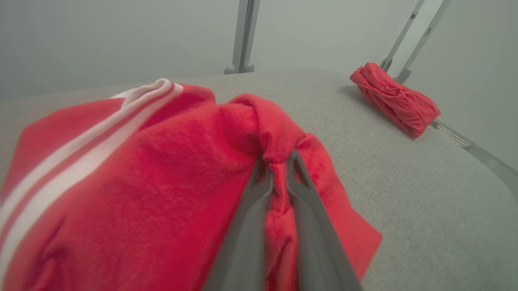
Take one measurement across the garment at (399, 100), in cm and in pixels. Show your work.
Physical size ≈ 14.4 cm
Edge pixels: (361, 67), (428, 125)
Size in pixels = √((428 − 361)² + (125 − 67)²) = 89 px
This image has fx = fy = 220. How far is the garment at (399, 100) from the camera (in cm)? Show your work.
Distance from the camera = focal length × physical size ÷ size in pixels = 220 × 14.4 ÷ 89 = 35.6 cm
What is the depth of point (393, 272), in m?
0.178
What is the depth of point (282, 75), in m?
0.407
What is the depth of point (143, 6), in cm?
45.3
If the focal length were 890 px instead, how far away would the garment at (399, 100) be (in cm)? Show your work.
Distance from the camera = focal length × physical size ÷ size in pixels = 890 × 14.4 ÷ 89 = 144.0 cm
